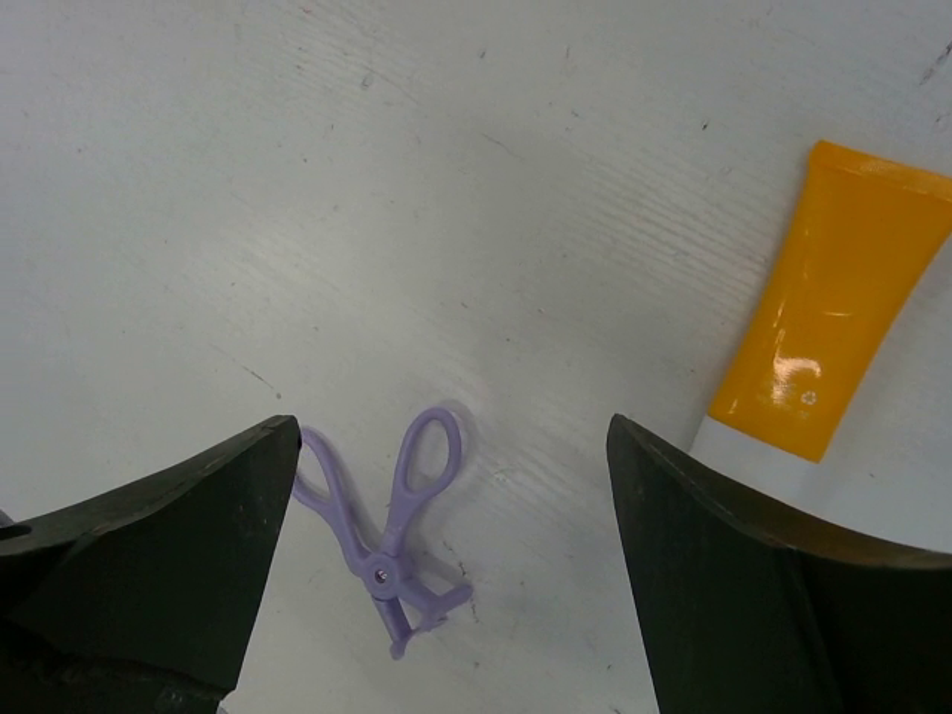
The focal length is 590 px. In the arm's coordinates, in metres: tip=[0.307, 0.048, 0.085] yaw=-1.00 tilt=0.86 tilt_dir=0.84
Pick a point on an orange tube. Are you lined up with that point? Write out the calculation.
Orange tube: pixel (873, 216)
Spot straight below the gripper: (516, 397)
Error right in the picture ~ 0.109 m
Error up in the picture ~ 0.059 m
Picture right, in the arm's axes = (cos(yaw), sin(yaw)) = (cos(-1.00), sin(-1.00)) = (0.540, -0.841)
Picture up, in the arm's axes = (-sin(yaw), cos(yaw)) = (0.841, 0.540)
Move = error right * picture right + error up * picture up = 0.109 * (0.540, -0.841) + 0.059 * (0.841, 0.540) = (0.108, -0.060) m
New position = tip + move = (0.307, 0.048) + (0.108, -0.060) = (0.415, -0.012) m
Length of the move = sqrt(0.108**2 + (-0.060)**2) = 0.124 m
Lined up (within 0.02 m)? 0.124 >= 0.02, so no
